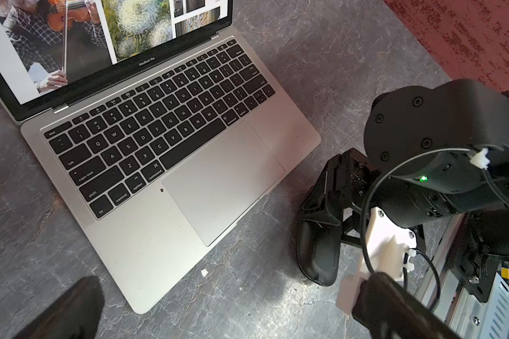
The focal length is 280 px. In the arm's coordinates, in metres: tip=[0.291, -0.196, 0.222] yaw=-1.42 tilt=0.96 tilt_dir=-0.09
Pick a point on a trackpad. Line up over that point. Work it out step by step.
Trackpad: at (221, 180)
Where the gripper would land: (165, 280)
Gap right in the picture ≈ 0.054 m
Gap up in the picture ≈ 0.099 m
Picture right, in the arm's axes = (cos(yaw), sin(yaw)) = (cos(-1.42), sin(-1.42)) = (0.150, -0.989)
Picture up, in the arm's axes = (-sin(yaw), cos(yaw)) = (0.989, 0.150)
Move = gap right · picture right + gap up · picture up = 0.054 · (0.150, -0.989) + 0.099 · (0.989, 0.150) = (0.106, -0.039) m
Goal = tip + move = (0.291, -0.196) + (0.106, -0.039) = (0.397, -0.235) m
Distance to move = √(0.106² + (-0.039)²) = 0.113 m
Lined up already (within 0.02 m)? 0.113 ≥ 0.02, so no
